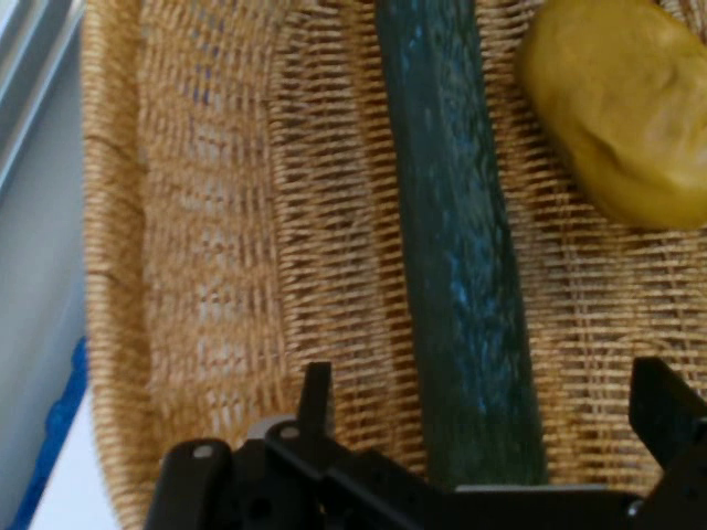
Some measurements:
How far is the cucumber near (458, 254) from me, looking through this camera? about 21.1cm
The spot at pixel (493, 308) is less than 35cm from camera, true? (Y/N) Y
How far is it from the cucumber near (458, 254) over to the yellow-brown potato near (619, 110)? about 6.4cm
For this image, determine the depth of the yellow-brown potato near (619, 110). about 20.4cm
Need the farther of the spot at pixel (594, 115) and the spot at pixel (84, 457) from the camera. the spot at pixel (84, 457)
the spot at pixel (266, 290) vs the spot at pixel (66, 387), which is further away the spot at pixel (66, 387)
